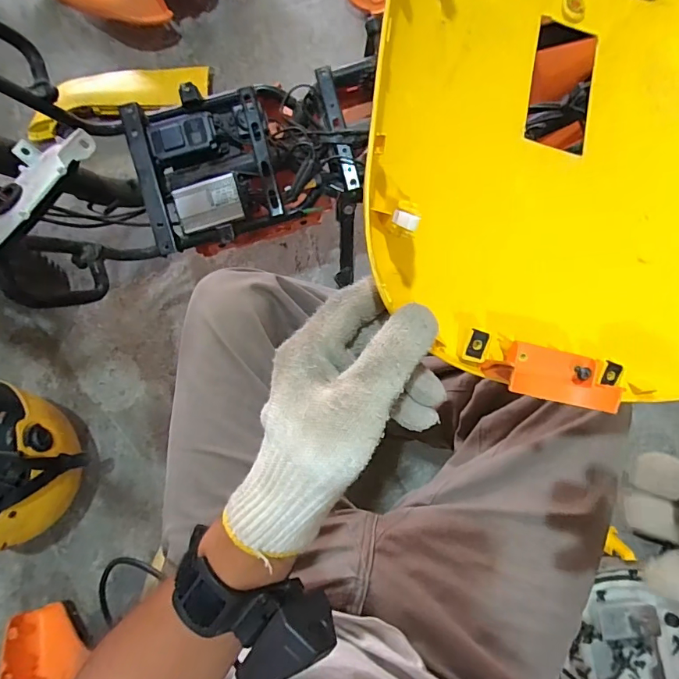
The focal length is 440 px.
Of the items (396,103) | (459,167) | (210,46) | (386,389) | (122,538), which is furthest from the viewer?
(210,46)

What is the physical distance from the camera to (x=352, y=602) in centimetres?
37.7

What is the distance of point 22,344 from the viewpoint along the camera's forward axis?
2.885 ft

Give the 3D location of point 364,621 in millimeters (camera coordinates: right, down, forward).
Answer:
(20, 231, 362)

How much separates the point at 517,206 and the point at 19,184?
0.387 meters

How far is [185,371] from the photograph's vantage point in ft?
1.478

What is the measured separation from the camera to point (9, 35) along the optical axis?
543 mm

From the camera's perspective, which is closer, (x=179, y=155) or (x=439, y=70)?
(x=439, y=70)

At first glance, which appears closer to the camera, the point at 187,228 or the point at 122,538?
the point at 187,228

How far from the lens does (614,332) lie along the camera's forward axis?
0.304 metres

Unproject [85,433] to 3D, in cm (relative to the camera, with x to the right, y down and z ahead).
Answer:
(-47.4, 17.5, 82.7)

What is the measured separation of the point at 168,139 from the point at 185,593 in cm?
63.6

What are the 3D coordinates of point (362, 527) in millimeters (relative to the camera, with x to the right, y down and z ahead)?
(22, 176, 416)

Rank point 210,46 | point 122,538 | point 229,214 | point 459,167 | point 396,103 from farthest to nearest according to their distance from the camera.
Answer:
1. point 210,46
2. point 122,538
3. point 229,214
4. point 459,167
5. point 396,103

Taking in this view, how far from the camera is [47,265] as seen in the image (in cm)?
68.2

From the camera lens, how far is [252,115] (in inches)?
26.40

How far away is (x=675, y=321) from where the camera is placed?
301 mm

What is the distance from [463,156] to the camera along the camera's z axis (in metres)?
0.296

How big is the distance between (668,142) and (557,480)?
0.289 metres

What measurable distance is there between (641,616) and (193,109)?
1019 millimetres

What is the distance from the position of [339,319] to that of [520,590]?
11.98 inches

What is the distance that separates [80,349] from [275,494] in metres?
0.785
